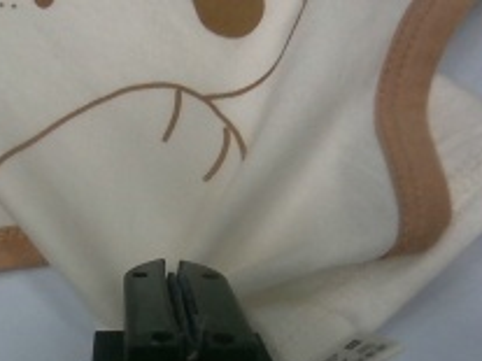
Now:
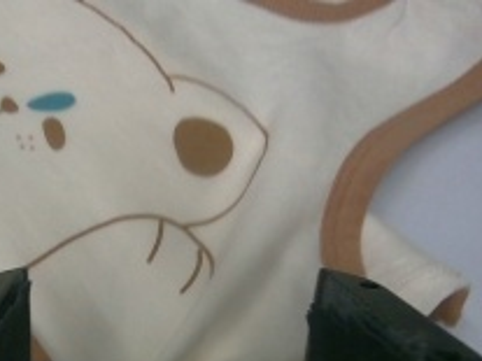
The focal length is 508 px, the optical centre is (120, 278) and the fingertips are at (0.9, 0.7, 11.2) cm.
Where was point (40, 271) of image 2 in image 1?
[30, 156]
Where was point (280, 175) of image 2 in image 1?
[327, 28]
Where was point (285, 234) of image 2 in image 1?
[334, 100]
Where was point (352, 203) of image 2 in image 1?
[417, 64]
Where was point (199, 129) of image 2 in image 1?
out of view
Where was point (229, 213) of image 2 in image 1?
[263, 80]
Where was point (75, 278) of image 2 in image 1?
[74, 164]
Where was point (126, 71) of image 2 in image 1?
out of view
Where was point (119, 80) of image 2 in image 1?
out of view
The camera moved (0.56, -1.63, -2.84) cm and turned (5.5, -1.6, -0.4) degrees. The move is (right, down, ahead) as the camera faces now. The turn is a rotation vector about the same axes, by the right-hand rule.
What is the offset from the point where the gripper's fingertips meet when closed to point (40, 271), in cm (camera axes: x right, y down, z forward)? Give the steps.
Match in image 1: (30, 156)
Lens distortion: small
With the camera's turn undone = (30, 156) rotated by (-5.5, 1.6, 0.4) degrees = (47, 206)
Disparity in y = 206 - 271 = -65 px
Pixels from centre = 206 - 278 = -72 px
Depth = (focal length × move down - pixels from centre × move ahead) / disparity = (508 × (-1.63) - (-72) × (-2.84)) / (-65) = (-828.04 - 204.48) / (-65) = -1032.52 / (-65) = 15.9 cm
Right of the camera = (x - centre x) × depth / focal length = (40 - 120) × 15.9 / 508 = -2.5 cm
Down from the camera = (y - centre y) × depth / focal length = (271 - 278) × 15.9 / 508 = -0.2 cm
Offset = (right, down, depth) - fingertips = (-2.5, -0.2, 15.9) - (0.9, 0.7, 11.2) = (-3.4, -0.9, 4.7) cm
Is that point where the fingertips would close? no
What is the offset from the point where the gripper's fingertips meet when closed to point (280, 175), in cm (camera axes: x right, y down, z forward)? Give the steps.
Match in image 1: (327, 28)
Lens distortion: small
With the camera's turn undone = (327, 28) rotated by (-5.5, 1.6, 0.4) degrees = (336, 85)
Disparity in y = 85 - 175 = -90 px
Pixels from centre = 85 - 278 = -193 px
Depth = (focal length × move down - pixels from centre × move ahead) / disparity = (508 × (-1.63) - (-193) × (-2.84)) / (-90) = (-828.04 - 548.12) / (-90) = -1376.16 / (-90) = 15.3 cm
Right of the camera = (x - centre x) × depth / focal length = (280 - 120) × 15.3 / 508 = 4.8 cm
Down from the camera = (y - centre y) × depth / focal length = (175 - 278) × 15.3 / 508 = -3.1 cm
Offset = (right, down, depth) - fingertips = (4.8, -3.1, 15.3) - (0.9, 0.7, 11.2) = (3.9, -3.8, 4.1) cm
Is that point where the fingertips would close? no
